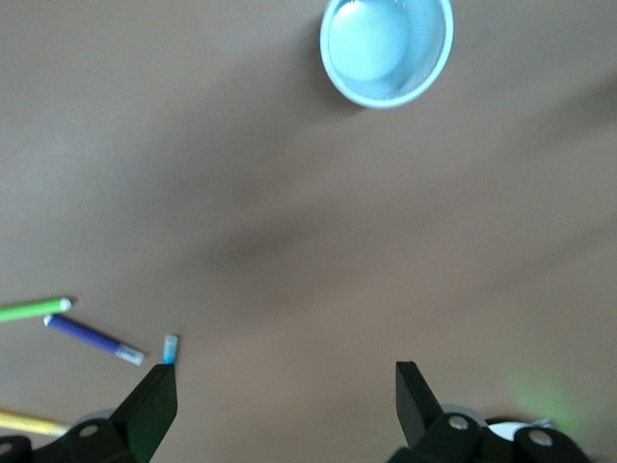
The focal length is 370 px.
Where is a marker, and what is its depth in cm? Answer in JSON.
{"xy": [80, 332], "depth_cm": 48.7}
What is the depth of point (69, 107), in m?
0.36
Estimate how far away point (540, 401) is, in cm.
56.4
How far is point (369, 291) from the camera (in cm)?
46.8
